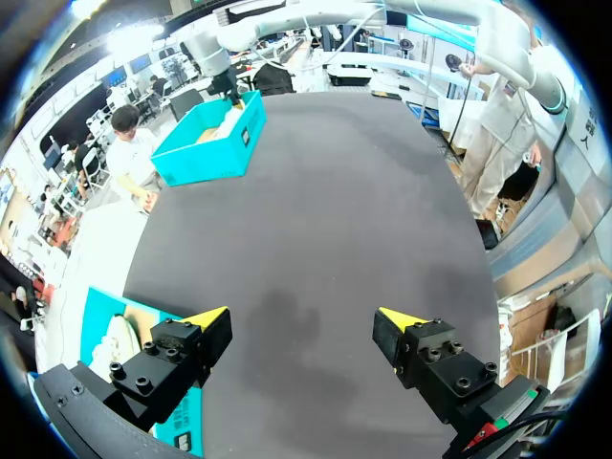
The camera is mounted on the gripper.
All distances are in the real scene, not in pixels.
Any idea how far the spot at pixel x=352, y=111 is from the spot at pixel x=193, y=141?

26.3 in.

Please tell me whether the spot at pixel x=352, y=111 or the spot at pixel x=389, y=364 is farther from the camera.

The spot at pixel x=352, y=111.

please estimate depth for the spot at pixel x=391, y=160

21.0 in.

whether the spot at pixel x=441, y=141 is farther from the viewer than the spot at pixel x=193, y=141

Yep.

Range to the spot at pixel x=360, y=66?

107.9 in.

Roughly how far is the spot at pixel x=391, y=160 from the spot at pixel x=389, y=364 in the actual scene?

20.8 in.

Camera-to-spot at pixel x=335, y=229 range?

16.9 in.

